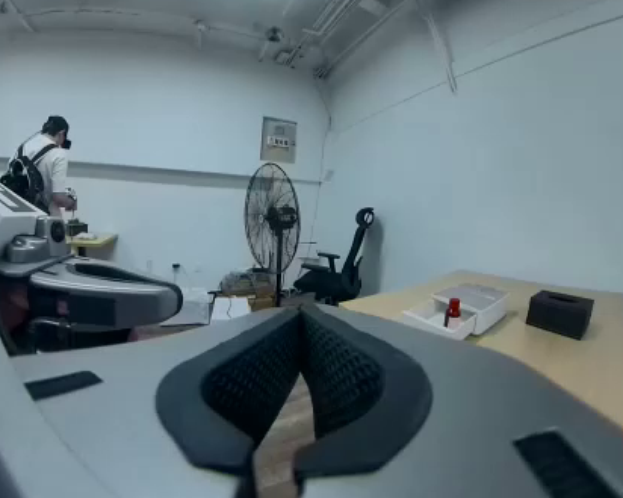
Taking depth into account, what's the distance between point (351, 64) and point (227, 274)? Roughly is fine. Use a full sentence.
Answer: Point (227, 274) lies at a distance from point (351, 64) of about 2.9 metres.
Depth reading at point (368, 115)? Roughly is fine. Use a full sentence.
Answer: The range from the camera to point (368, 115) is 2.0 metres.
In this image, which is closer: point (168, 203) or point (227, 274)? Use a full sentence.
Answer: Of point (168, 203) and point (227, 274), the lower depth value goes to point (168, 203).
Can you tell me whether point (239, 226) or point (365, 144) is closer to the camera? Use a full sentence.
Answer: Out of point (239, 226) and point (365, 144), closest to the camera is point (365, 144).
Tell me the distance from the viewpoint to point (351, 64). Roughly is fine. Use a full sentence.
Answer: In camera coordinates, point (351, 64) has a depth of 2.1 metres.
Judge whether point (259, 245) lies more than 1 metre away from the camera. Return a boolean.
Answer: True
